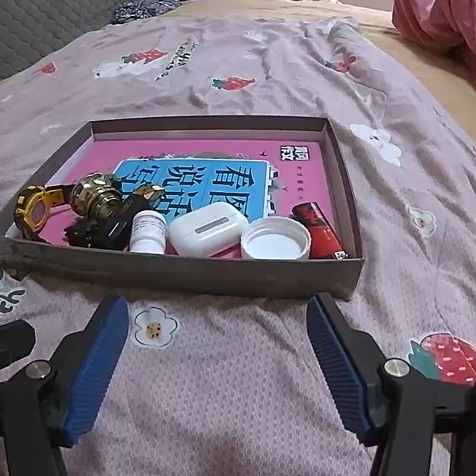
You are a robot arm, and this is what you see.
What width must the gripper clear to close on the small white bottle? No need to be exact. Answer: 3 centimetres
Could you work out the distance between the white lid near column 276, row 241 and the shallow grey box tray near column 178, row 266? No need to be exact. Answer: 8 centimetres
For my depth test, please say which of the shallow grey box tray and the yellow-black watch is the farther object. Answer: The yellow-black watch
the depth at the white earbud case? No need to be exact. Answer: 25 centimetres
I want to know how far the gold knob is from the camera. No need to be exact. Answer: 28 centimetres
